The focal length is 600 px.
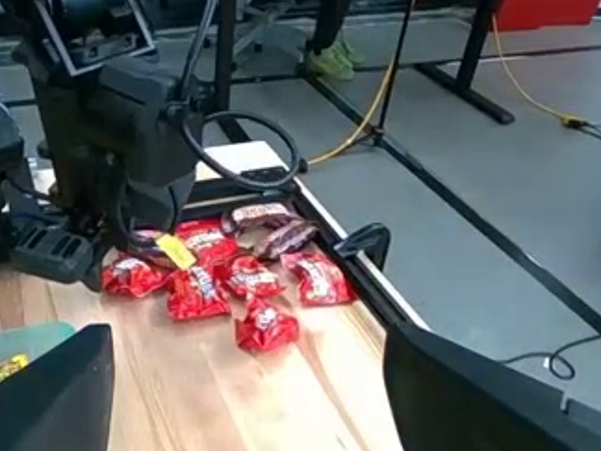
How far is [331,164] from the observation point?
2638mm

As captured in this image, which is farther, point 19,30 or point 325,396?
point 325,396

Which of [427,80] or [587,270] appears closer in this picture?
[587,270]

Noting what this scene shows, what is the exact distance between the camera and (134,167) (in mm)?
394

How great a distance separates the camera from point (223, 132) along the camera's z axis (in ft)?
8.966

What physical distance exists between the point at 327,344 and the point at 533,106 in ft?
10.288

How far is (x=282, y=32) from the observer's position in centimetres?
362.9

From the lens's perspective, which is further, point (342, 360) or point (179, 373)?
point (342, 360)

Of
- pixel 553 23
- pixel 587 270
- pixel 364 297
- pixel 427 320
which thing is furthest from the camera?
pixel 553 23

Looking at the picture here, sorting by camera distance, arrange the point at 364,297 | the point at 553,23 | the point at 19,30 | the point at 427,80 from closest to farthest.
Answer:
1. the point at 19,30
2. the point at 364,297
3. the point at 427,80
4. the point at 553,23

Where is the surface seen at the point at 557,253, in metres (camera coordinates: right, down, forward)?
(0.900, 0.102, 2.315)

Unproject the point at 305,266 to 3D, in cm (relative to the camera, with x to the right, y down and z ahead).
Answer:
(0.3, 4.4, 65.0)

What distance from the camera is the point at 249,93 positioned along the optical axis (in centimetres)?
313.5

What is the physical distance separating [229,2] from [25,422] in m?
2.734

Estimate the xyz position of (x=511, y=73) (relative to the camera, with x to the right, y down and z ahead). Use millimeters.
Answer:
(1197, -881, 3760)

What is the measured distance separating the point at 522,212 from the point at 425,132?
687 millimetres

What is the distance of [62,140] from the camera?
42.5 centimetres

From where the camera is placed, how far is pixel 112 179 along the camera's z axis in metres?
0.440

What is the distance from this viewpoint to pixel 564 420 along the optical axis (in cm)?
7.4

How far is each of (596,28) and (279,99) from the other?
9.092 ft

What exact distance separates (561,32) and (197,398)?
4638mm

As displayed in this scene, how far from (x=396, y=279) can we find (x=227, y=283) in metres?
1.489

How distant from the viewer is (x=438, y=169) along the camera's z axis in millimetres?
2710
